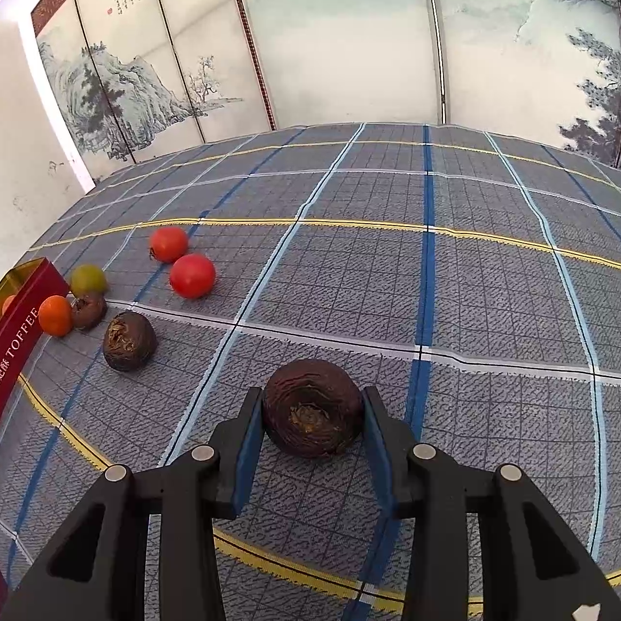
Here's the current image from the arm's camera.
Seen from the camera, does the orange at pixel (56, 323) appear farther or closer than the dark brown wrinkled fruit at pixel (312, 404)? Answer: farther
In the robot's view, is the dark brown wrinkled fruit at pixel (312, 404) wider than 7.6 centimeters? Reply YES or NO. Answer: NO
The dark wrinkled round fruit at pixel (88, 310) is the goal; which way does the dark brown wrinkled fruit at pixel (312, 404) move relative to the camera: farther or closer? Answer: farther
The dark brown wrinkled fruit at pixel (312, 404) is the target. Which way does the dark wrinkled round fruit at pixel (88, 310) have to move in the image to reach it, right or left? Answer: right
